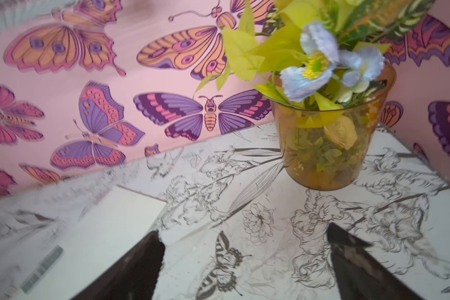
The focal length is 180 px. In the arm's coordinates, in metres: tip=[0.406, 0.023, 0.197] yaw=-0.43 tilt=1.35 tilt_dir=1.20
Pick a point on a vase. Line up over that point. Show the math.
Vase: at (323, 150)
Going straight down, the gripper lands: below the picture
Offset right in the picture ≈ 0.092 m
Offset up in the picture ≈ 0.150 m
Picture right, in the arm's axes = (cos(yaw), sin(yaw)) = (cos(-0.43), sin(-0.43)) = (0.909, -0.417)
Picture up, in the arm's axes = (-sin(yaw), cos(yaw)) = (0.417, 0.909)
Move = offset right × picture right + offset up × picture up = 0.092 × (0.909, -0.417) + 0.150 × (0.417, 0.909) = (0.146, 0.098) m
New position = tip + move = (0.406, 0.023) + (0.146, 0.098) = (0.552, 0.121) m
Length of the move = √(0.146² + 0.098²) = 0.176 m
Lined up already (within 0.02 m)? 0.176 ≥ 0.02, so no
